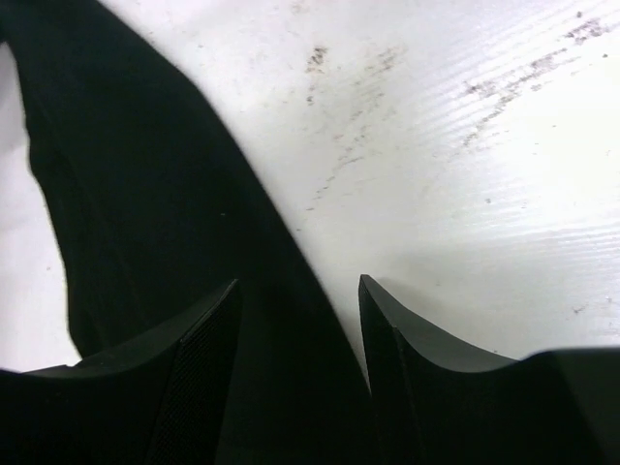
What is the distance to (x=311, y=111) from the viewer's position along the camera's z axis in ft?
0.56

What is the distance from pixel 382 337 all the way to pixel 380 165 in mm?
79

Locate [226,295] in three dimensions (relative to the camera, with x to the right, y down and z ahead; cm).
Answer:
(-2.8, 2.0, 12.6)

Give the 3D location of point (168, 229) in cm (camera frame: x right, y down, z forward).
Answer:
(-8.0, -0.4, 21.3)

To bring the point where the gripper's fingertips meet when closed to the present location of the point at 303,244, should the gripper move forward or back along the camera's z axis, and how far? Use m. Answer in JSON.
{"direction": "forward", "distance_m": 0.032}

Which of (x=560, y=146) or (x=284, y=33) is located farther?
(x=284, y=33)

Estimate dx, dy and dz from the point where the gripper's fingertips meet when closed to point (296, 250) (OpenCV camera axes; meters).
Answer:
(-0.002, -0.012, 0.031)

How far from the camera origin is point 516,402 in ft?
0.14

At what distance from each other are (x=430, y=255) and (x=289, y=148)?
80 millimetres

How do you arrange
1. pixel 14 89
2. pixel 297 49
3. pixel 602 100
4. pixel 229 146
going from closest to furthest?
pixel 602 100 < pixel 297 49 < pixel 229 146 < pixel 14 89

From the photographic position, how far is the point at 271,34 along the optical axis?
0.581 ft

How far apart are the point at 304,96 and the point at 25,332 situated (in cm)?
32.2

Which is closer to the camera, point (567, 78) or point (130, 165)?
point (567, 78)

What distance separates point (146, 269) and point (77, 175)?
0.272ft

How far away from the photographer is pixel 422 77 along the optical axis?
0.483ft

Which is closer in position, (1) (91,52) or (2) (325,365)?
(2) (325,365)

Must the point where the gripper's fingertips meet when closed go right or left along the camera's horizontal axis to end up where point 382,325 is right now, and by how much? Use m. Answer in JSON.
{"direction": "right", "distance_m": 0.024}

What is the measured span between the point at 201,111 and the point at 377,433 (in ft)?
0.58

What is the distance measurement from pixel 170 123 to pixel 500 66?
0.16 m

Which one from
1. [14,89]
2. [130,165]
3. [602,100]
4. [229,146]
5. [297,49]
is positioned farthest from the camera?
[14,89]

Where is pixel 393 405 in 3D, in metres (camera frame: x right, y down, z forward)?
(0.020, 0.041, 0.091)

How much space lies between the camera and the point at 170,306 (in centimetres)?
21.6

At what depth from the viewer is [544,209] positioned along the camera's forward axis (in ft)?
0.43

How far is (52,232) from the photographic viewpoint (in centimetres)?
28.4

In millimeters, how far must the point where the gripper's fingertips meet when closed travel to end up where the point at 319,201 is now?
44

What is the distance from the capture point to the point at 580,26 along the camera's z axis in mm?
122

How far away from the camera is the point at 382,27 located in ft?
0.50
